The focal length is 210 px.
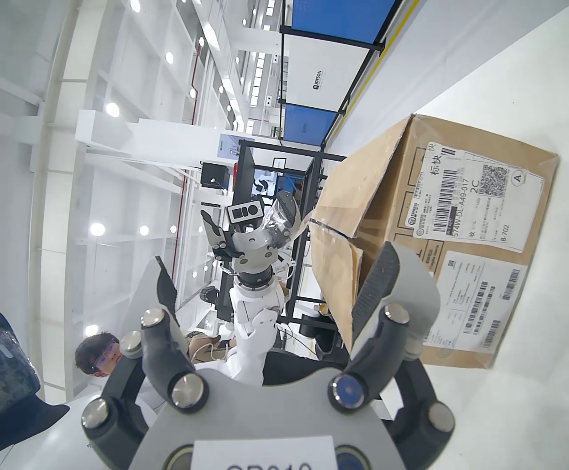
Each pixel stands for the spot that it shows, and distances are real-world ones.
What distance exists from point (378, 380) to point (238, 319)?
38.5cm

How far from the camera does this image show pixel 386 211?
0.207 meters

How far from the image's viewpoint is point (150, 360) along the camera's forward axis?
0.216ft

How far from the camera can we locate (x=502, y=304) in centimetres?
20.7

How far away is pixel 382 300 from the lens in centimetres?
7.4

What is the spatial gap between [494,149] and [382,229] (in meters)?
0.126

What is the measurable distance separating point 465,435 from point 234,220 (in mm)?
427

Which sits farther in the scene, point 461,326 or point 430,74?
point 430,74

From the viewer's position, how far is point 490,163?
0.610ft

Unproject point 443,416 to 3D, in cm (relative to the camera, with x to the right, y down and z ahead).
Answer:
(5.2, 5.7, 6.2)

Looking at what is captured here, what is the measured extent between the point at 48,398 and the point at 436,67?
626.4 centimetres

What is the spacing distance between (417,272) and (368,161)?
0.691 ft

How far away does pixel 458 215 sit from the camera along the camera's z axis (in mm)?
195

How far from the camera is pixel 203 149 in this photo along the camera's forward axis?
3.829m

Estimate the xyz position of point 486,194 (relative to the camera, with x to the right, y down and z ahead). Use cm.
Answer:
(19.6, -3.5, 19.1)

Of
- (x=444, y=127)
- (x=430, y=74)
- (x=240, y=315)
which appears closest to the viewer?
(x=444, y=127)

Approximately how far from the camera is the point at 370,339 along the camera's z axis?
0.067m

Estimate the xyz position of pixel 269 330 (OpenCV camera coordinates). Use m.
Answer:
(-0.017, 0.193, 0.420)

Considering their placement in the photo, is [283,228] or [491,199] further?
[283,228]

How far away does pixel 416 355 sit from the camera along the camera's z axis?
0.072m

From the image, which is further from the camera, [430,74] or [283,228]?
[430,74]

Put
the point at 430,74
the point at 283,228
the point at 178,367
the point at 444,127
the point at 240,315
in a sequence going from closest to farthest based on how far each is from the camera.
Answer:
the point at 178,367
the point at 444,127
the point at 283,228
the point at 240,315
the point at 430,74

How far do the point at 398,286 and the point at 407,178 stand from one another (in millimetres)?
157
